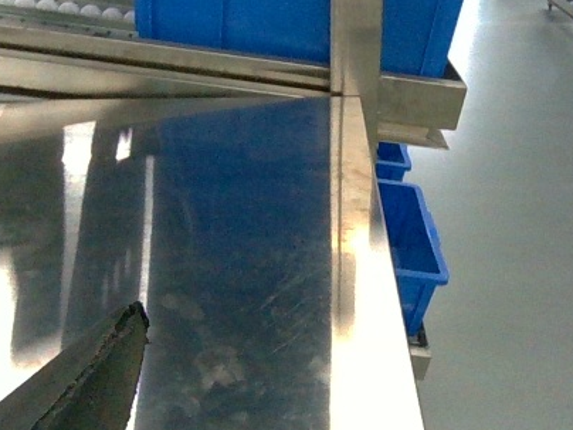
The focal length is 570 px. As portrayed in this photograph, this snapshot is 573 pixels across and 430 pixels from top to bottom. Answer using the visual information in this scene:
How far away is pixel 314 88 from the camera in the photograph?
78.6 cm

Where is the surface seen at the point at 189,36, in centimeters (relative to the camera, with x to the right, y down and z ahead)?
(-13.9, -25.9, 81.5)

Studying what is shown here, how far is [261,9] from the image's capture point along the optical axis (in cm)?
77.8

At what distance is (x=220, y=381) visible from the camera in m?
0.35

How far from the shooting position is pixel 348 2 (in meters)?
0.67

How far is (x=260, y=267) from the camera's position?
0.45 m

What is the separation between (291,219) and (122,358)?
40.7cm

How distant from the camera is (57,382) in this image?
0.08 m

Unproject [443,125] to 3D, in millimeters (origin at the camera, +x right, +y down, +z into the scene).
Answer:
(231, -132, 813)

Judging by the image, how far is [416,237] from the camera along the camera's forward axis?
47.94 inches

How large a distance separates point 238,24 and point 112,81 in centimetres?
19.2

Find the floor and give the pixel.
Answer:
[538,192]

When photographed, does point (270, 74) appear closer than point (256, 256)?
No

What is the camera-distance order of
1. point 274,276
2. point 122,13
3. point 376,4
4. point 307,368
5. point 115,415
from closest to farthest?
point 115,415 → point 307,368 → point 274,276 → point 376,4 → point 122,13

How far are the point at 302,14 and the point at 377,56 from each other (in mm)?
138

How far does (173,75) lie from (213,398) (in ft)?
1.75

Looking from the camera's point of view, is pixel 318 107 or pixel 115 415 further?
pixel 318 107

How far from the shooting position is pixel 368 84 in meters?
0.73
